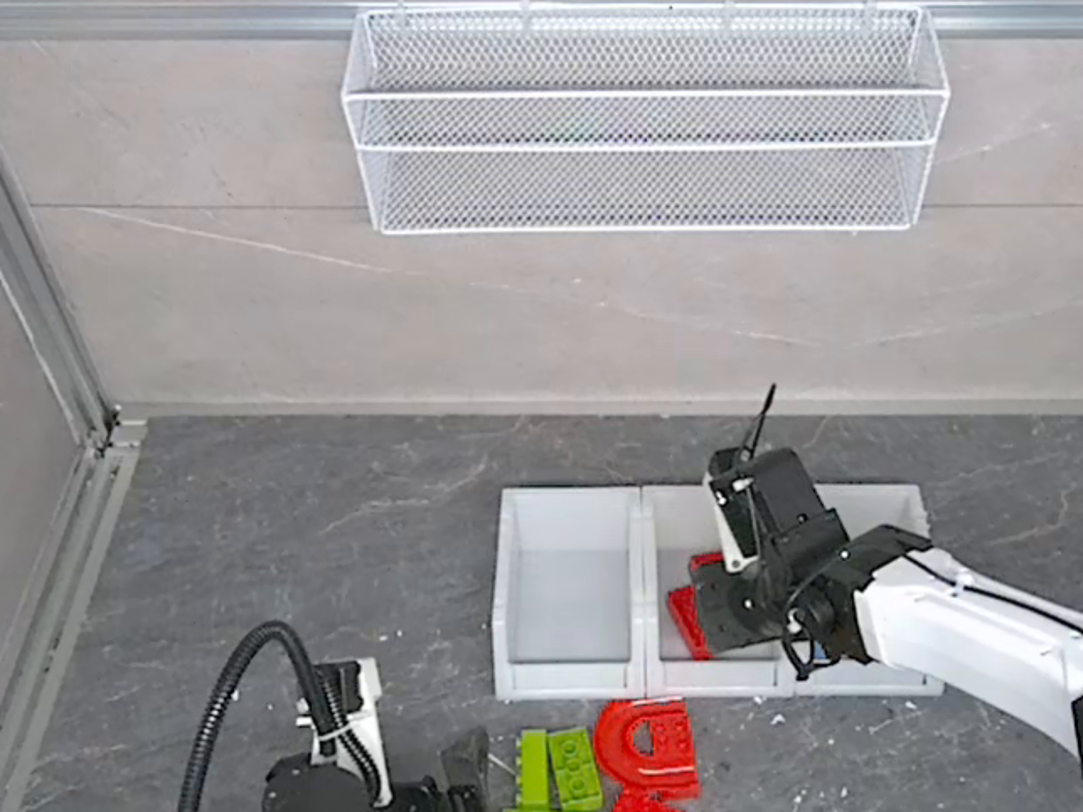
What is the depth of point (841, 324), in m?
1.179
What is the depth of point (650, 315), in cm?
118.9
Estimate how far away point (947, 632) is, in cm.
66.8
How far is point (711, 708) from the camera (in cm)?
101.3
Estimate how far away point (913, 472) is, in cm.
119.0
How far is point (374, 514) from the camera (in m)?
1.152
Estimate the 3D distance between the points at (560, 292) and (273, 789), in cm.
63.6
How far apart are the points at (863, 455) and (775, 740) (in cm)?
33.2
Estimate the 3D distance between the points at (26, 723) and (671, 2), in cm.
78.6
